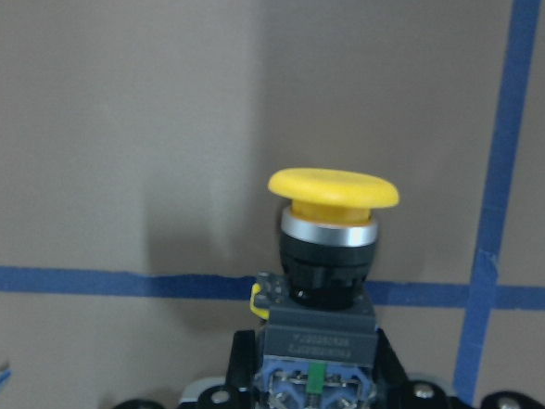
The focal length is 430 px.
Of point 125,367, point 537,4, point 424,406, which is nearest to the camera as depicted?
point 424,406

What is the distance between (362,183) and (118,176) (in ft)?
0.29

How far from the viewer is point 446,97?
0.509 feet

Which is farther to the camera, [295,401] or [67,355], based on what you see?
[67,355]

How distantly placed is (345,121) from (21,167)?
0.12 metres

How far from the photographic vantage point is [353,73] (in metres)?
0.15

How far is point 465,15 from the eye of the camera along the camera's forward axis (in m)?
0.15

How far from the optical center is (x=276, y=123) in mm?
155

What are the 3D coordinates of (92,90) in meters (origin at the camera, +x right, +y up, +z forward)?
(-0.063, 0.040, 0.151)

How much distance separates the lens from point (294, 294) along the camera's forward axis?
13.0cm

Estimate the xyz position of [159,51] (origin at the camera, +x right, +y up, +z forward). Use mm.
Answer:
(-39, 53, 149)

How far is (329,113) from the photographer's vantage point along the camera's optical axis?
15.5 cm

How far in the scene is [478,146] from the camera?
15.9cm

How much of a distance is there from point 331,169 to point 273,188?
3.2 centimetres

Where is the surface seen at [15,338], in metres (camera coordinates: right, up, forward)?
(-0.099, -0.052, 0.167)

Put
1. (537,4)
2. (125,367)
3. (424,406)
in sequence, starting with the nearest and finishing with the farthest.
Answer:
(424,406)
(537,4)
(125,367)

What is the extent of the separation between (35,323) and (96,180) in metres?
0.06

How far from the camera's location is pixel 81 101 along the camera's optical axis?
0.15 m

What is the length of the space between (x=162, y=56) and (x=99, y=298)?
0.305 ft

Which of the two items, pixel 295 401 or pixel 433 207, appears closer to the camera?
pixel 295 401

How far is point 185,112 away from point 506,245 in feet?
0.43

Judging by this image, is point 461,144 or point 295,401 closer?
point 295,401

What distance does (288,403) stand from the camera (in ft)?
0.36
